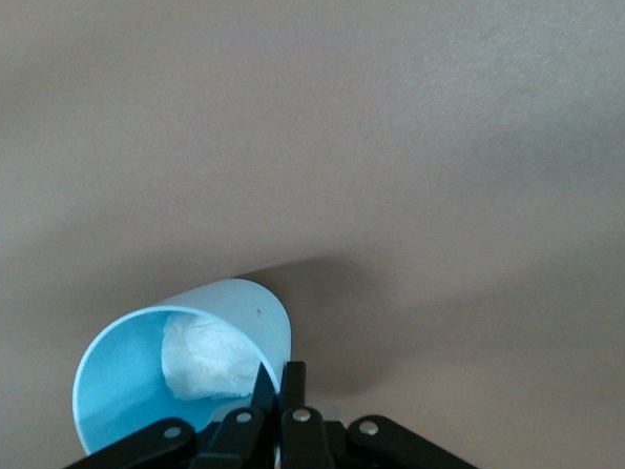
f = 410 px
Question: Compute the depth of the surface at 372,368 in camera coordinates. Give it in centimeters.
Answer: 21.9 centimeters

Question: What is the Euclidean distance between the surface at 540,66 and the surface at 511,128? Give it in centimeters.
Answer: 3.0 centimeters

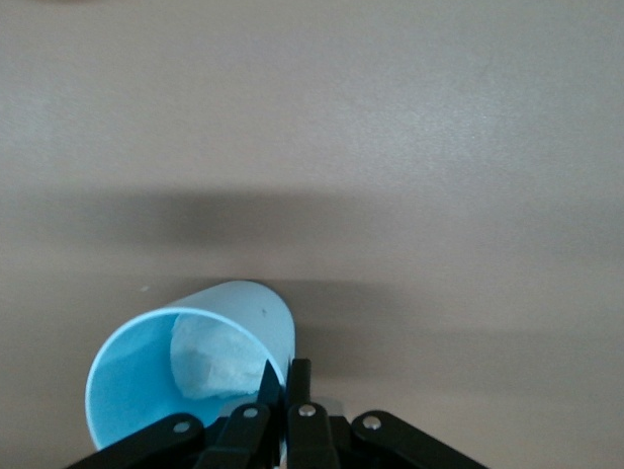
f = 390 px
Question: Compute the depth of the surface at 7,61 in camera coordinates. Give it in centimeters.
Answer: 20.2 centimeters

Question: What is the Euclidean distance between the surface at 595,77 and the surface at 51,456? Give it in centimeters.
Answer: 37.0 centimeters

